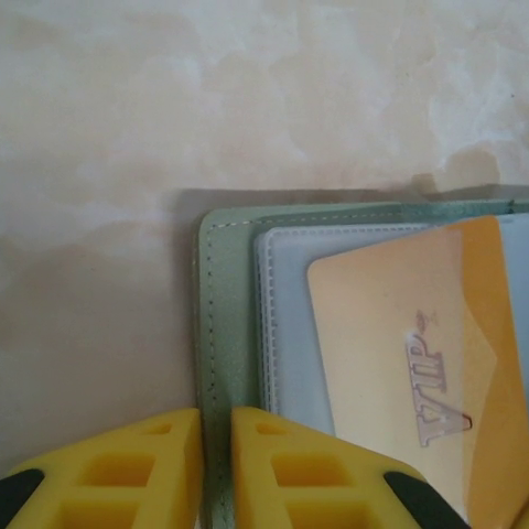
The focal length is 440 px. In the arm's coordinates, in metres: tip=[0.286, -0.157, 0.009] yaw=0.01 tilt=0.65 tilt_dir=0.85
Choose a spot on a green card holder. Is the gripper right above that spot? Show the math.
Green card holder: pixel (225, 308)
Going straight down, the gripper lands at: (213, 426)
Offset right in the image ≈ 0.001 m
Offset up in the image ≈ 0.026 m
Image right, in the arm's axes = (cos(yaw), sin(yaw)) = (cos(0.01), sin(0.01)) = (1.000, 0.010)
Image up, in the arm's axes = (-sin(yaw), cos(yaw)) = (-0.010, 1.000)
Move = offset right × image right + offset up × image up = 0.001 × (1.000, 0.010) + 0.026 × (-0.010, 1.000) = (0.001, 0.026) m
Target = tip + move = (0.286, -0.157) + (0.001, 0.026) = (0.287, -0.131) m
Length of the move = √(0.001² + 0.026²) = 0.026 m
Lined up (within 0.02 m)? 0.026 ≥ 0.02, so no
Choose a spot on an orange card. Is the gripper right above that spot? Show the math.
Orange card: pixel (417, 335)
Going straight down, the gripper lands at: (213, 426)
Offset right in the image ≈ 0.046 m
Offset up in the image ≈ 0.019 m
Image right, in the arm's axes = (cos(yaw), sin(yaw)) = (cos(0.01), sin(0.01)) = (1.000, 0.010)
Image up, in the arm's axes = (-sin(yaw), cos(yaw)) = (-0.010, 1.000)
Move = offset right × image right + offset up × image up = 0.046 × (1.000, 0.010) + 0.019 × (-0.010, 1.000) = (0.046, 0.019) m
Target = tip + move = (0.286, -0.157) + (0.046, 0.019) = (0.332, -0.138) m
Length of the move = √(0.046² + 0.019²) = 0.050 m
Lined up (within 0.02 m)? 0.050 ≥ 0.02, so no
